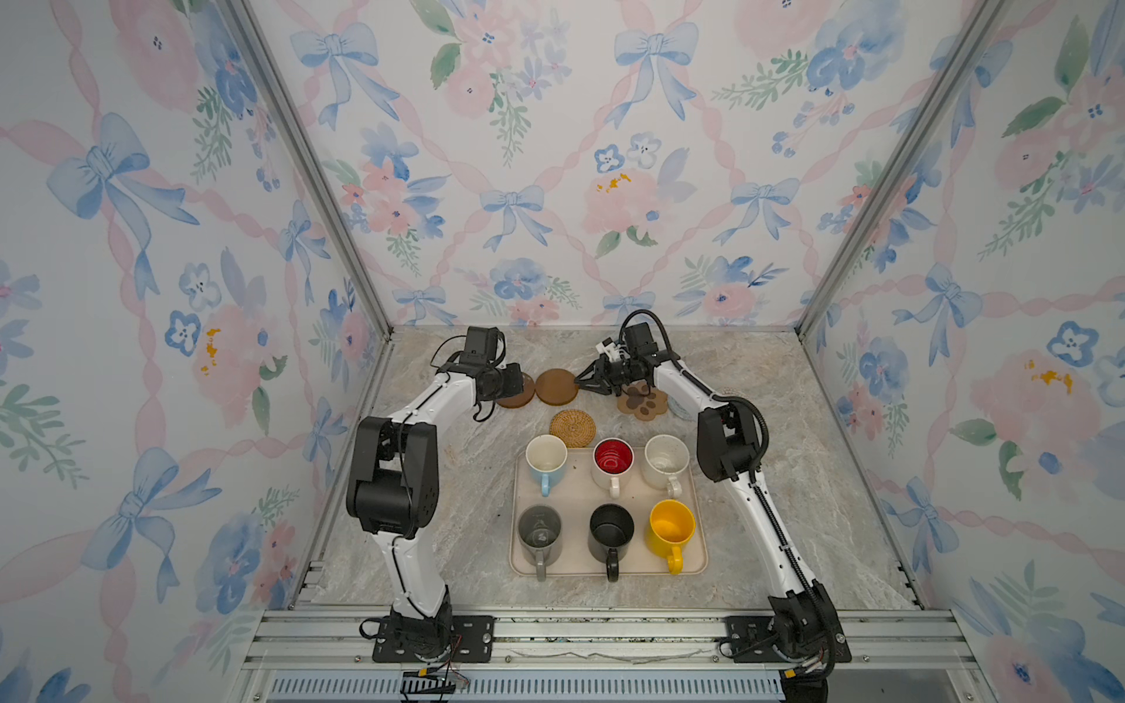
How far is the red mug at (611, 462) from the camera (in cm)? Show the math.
Actual size ≈ 10.4 cm
Edges: (600, 485), (622, 439)
Size in pixels = √((622 - 600)² + (485 - 439)²) = 51 px
Focal length ≈ 440 px
Depth = focal length × actual size / size in pixels = 440 × 10.4 / 51 = 89.7 cm
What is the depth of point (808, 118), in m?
0.846
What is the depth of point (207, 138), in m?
0.650
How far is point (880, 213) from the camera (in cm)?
95.4
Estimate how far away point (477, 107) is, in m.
0.832
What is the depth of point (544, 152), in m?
0.904
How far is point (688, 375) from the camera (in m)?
0.848
